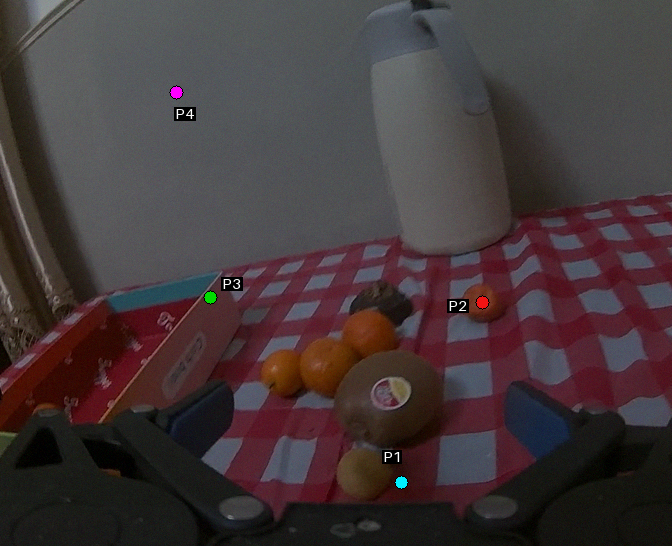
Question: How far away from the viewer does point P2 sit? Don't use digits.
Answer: Twenty-nine centimetres.

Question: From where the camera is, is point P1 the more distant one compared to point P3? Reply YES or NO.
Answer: NO.

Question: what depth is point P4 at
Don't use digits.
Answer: Fifty-six centimetres.

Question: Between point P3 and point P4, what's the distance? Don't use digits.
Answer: Thirty-seven centimetres.

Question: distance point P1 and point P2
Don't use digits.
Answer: Fifteen centimetres.

